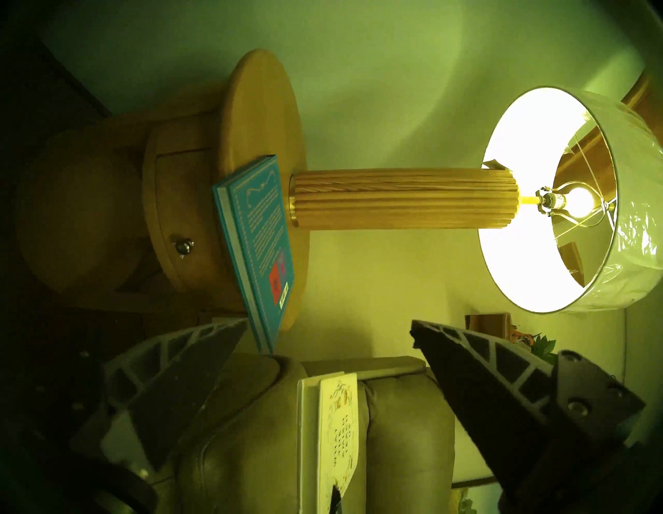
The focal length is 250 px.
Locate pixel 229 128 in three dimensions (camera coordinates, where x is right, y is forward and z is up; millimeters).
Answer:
(-101, 239, 128)

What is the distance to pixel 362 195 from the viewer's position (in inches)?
17.63

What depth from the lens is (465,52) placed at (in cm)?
48.7

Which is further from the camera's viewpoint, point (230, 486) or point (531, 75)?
point (531, 75)

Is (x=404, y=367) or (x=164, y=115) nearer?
(x=164, y=115)

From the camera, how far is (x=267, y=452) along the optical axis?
0.36 meters

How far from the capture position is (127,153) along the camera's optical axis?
11.90 inches

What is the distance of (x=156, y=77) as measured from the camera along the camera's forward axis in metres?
0.54

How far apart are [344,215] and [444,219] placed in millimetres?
184

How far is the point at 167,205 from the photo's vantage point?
274mm

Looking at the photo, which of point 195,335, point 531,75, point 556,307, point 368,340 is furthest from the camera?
point 368,340

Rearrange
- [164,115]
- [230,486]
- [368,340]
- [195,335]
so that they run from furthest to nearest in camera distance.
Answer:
1. [368,340]
2. [230,486]
3. [164,115]
4. [195,335]

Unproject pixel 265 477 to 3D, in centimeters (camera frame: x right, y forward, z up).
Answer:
(-10.2, 34.7, -35.3)

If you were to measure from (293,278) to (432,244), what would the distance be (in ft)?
3.51

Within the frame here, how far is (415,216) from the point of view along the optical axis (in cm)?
45.5

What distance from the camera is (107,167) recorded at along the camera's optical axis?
32.5 cm

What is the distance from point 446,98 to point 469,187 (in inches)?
14.96

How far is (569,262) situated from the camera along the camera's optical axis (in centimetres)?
104.2

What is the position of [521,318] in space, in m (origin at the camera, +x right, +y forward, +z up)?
(0.988, 1.179, -0.320)

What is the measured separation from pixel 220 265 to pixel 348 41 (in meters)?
0.54

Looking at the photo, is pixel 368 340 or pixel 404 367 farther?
pixel 368 340

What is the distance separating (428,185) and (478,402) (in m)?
0.43

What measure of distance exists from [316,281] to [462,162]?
0.84 metres
